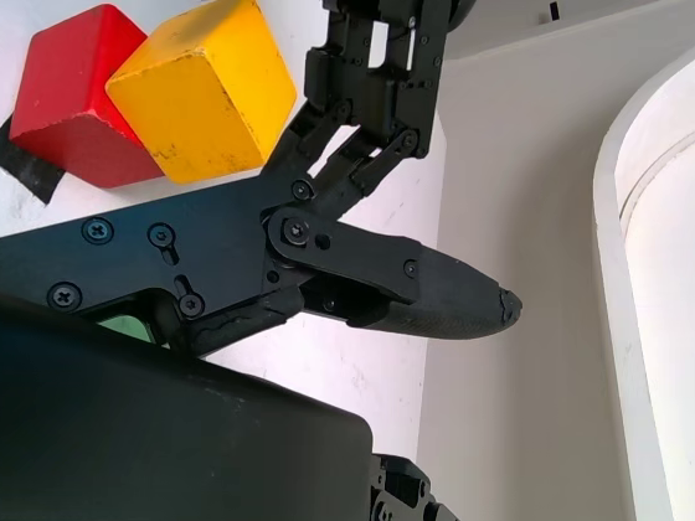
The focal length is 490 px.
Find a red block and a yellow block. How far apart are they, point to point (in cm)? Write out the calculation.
Red block: pixel (67, 123), depth ≈ 17.9 cm
Yellow block: pixel (205, 93), depth ≈ 16.8 cm
Difference in the image plane ≈ 5.4 cm
Depth difference = 17.9 - 16.8 = 1.1 cm
Distance = √(difference in the image plane² + depth difference²) = √(5.4² + 1.1²) = 5.5 cm
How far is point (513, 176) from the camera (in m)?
1.176
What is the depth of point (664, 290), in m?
0.892
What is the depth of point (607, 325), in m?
0.667
